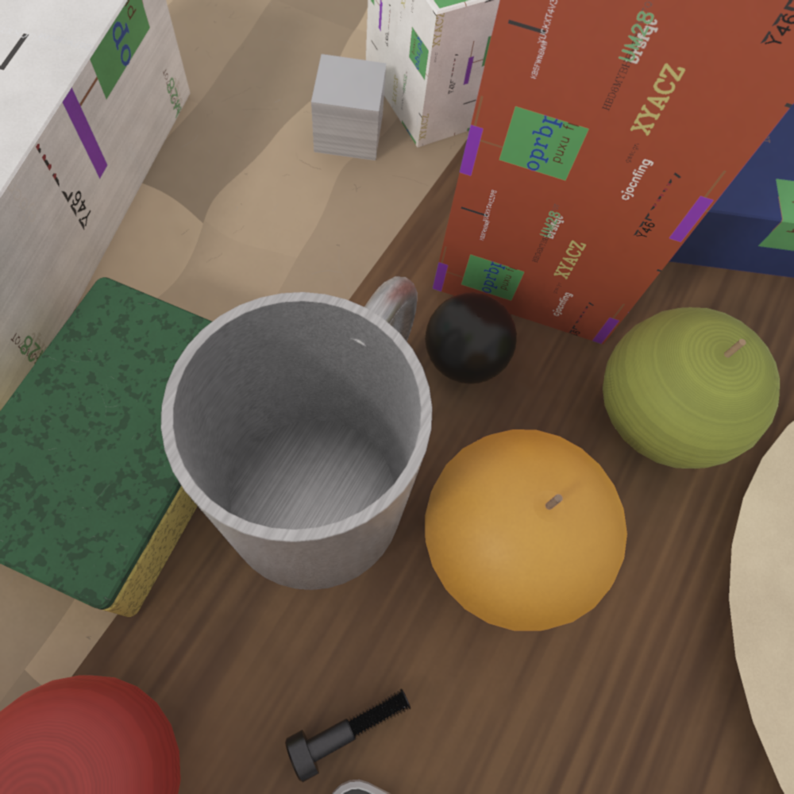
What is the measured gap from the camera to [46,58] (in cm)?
25.8

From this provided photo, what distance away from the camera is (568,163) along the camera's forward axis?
223 millimetres

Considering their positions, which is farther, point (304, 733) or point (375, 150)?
point (375, 150)

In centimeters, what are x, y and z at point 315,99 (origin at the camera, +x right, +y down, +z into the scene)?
(-3.9, -14.4, 31.6)

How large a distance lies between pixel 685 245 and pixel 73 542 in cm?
29.9

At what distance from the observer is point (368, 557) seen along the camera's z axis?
0.233m

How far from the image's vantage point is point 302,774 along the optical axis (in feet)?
0.725

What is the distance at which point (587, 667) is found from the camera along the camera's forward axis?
0.254m

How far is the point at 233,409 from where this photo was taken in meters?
0.232

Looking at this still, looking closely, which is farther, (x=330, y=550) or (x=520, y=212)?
(x=520, y=212)

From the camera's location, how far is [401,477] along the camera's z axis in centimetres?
17.3

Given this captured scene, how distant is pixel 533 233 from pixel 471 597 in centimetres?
14.2

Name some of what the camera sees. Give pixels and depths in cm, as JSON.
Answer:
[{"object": "mug", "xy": [302, 429], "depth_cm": 27.9}, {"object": "block", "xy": [348, 106], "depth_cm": 31.6}]

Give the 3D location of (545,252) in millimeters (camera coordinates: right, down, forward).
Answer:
(61, -59, 267)

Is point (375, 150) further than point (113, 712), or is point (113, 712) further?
point (375, 150)

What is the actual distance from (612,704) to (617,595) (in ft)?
0.134

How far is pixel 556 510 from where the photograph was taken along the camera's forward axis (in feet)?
0.687

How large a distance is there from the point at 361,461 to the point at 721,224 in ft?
0.658
